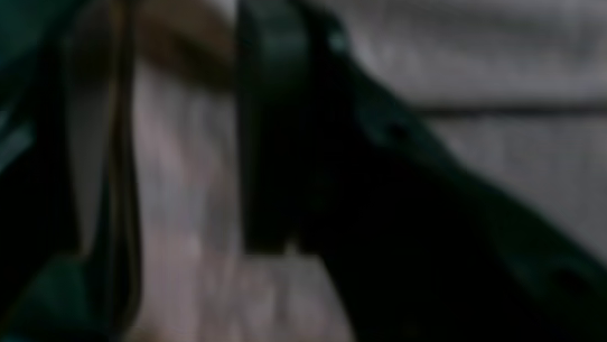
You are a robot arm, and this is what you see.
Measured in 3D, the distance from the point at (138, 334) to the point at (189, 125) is 7.1 centimetres.
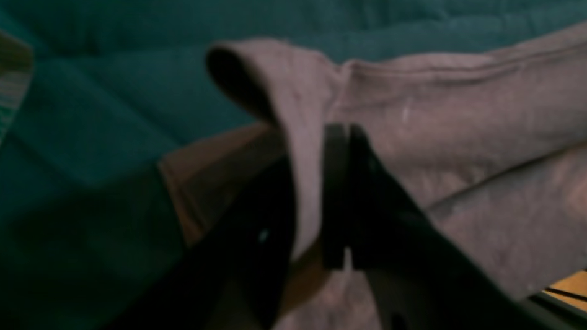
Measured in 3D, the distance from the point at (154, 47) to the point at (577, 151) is 24.3 centimetres.
